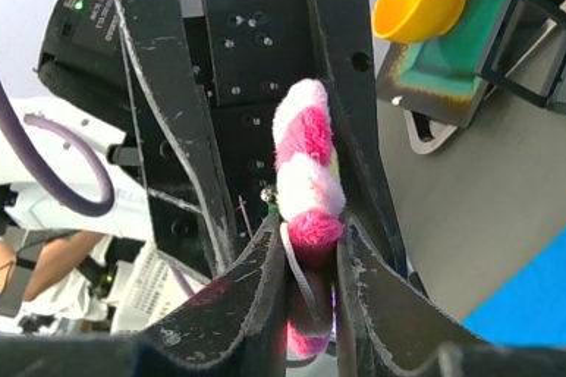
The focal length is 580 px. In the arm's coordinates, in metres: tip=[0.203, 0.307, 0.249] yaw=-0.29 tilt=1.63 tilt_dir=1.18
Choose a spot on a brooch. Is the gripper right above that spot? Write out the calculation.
Brooch: pixel (308, 165)
Spot straight below the gripper: right of the picture
Offset right in the picture ≈ 0.025 m, ignoring height (the point only appears left of the landing spot because of the viewpoint)
Offset up in the picture ≈ -0.008 m
Picture right, in the arm's axes = (cos(yaw), sin(yaw)) = (cos(-0.29), sin(-0.29)) = (0.958, -0.286)
Picture up, in the arm's axes = (-sin(yaw), cos(yaw)) = (0.286, 0.958)
Move = offset right * picture right + offset up * picture up = 0.025 * (0.958, -0.286) + (-0.008) * (0.286, 0.958) = (0.022, -0.015) m
Goal = tip + move = (0.203, 0.307) + (0.022, -0.015) = (0.225, 0.292) m
Distance to move = sqrt(0.022^2 + (-0.015)^2) = 0.027 m
Lined up (within 0.02 m)? 0.027 >= 0.02, so no
